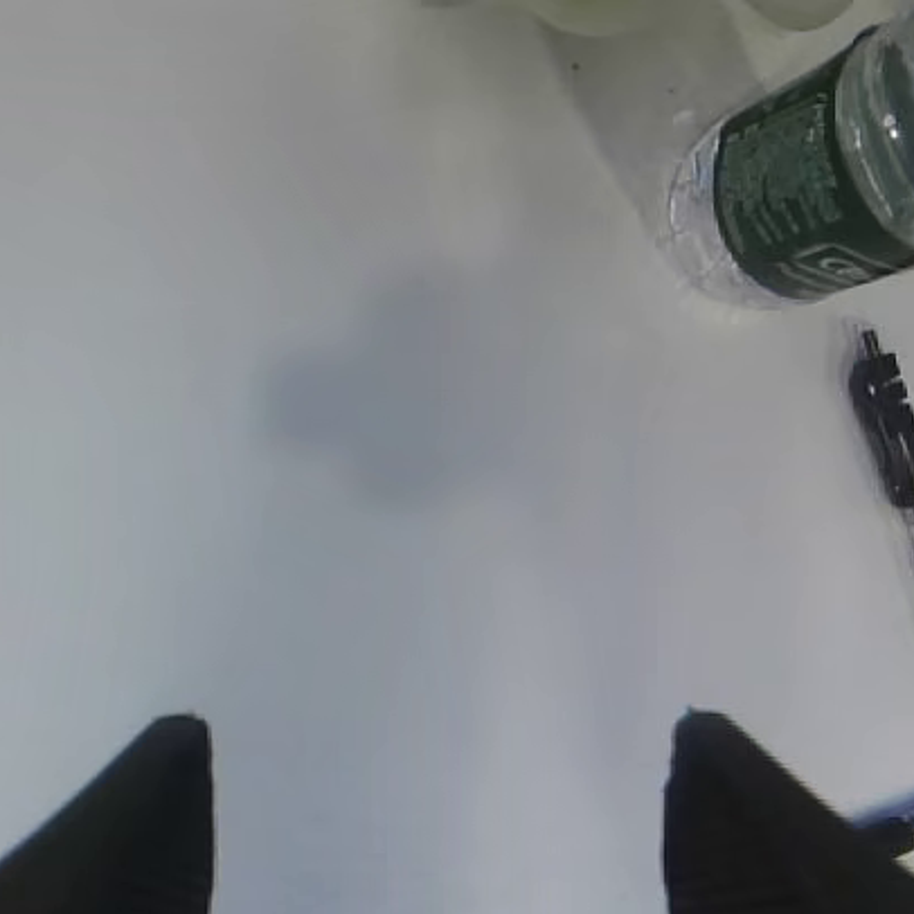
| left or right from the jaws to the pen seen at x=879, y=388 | right |
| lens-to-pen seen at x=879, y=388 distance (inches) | 14.0 |
